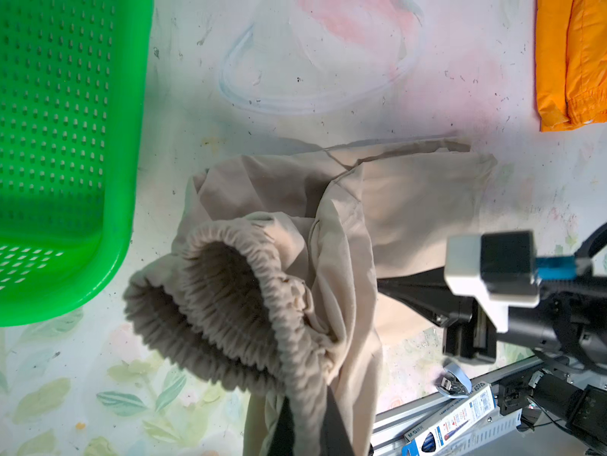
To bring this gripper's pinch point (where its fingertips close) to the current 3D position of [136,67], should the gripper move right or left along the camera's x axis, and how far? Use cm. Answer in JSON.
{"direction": "left", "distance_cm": 10.3}

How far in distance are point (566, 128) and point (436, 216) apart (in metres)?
0.321

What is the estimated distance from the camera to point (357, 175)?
0.971ft

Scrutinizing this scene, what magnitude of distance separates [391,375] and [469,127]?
0.372 meters

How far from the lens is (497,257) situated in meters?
0.148

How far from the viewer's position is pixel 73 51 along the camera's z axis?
0.758 feet

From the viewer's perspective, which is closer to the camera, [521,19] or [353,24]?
[353,24]

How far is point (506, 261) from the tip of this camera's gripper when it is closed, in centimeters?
13.5

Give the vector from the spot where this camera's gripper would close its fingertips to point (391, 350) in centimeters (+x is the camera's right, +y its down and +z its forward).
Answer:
(13.4, 11.9, 28.7)

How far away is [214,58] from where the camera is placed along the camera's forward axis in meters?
0.269

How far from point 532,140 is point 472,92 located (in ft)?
0.528

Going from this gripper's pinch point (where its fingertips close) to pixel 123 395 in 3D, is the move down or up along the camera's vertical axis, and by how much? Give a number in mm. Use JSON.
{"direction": "down", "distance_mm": 109}

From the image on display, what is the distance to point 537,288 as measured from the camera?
0.466 ft

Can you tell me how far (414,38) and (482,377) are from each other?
535mm

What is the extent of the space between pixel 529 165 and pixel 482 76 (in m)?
0.175

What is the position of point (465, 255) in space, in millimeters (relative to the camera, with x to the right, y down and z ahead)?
(101, 17, 157)

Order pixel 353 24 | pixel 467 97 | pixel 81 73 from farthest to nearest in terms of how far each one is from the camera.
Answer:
pixel 467 97, pixel 353 24, pixel 81 73

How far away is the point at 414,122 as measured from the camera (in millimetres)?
356

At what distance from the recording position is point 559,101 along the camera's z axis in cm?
41.6

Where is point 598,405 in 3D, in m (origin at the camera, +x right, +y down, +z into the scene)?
(0.484, 0.269, 0.390)

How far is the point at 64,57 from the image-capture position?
0.230m

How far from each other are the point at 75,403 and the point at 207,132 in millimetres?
290

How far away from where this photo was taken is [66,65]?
0.756ft

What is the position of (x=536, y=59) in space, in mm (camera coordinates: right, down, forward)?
(371, -249, 421)

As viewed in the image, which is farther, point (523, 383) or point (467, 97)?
point (523, 383)

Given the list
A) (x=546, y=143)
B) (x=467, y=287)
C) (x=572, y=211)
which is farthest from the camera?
(x=572, y=211)

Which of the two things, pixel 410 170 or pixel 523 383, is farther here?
pixel 523 383
